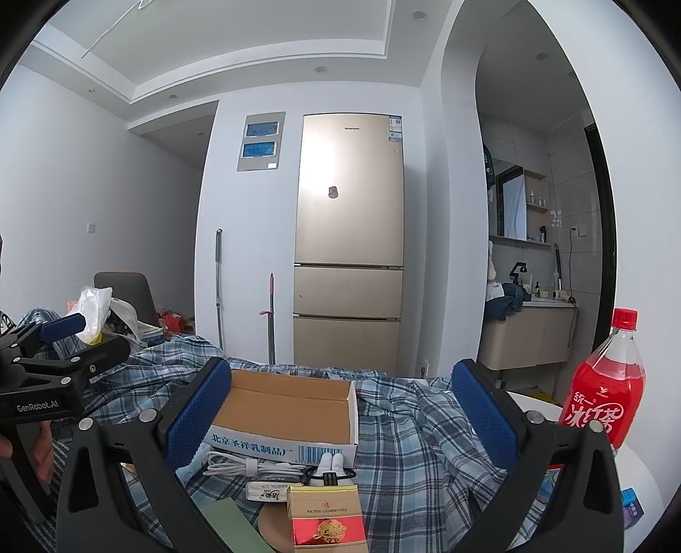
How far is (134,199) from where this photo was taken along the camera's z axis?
7.184 ft

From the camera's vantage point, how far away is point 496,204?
5.573ft

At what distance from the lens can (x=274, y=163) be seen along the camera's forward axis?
1722mm

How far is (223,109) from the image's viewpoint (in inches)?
67.14

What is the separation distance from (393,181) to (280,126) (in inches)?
43.86

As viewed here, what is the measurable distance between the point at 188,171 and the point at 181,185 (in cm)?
27.7

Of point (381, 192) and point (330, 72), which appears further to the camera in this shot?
point (330, 72)

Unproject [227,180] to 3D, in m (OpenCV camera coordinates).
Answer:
(-0.854, -0.786, 1.750)

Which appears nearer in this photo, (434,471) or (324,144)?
(434,471)

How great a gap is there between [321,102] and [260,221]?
3.459 ft

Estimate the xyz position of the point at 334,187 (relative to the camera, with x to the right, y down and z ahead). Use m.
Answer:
(-0.027, -0.471, 1.216)

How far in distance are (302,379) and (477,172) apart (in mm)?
1403

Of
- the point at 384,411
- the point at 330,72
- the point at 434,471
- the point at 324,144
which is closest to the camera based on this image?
the point at 434,471

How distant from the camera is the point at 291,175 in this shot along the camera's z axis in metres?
1.720

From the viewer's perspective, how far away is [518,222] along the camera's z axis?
1.671 meters

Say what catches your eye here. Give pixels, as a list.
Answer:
- red drink bottle (605, 391)
- red-and-gold cigarette pack (325, 520)

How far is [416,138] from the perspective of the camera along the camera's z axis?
5.442 ft

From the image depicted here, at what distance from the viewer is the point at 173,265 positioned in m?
3.024
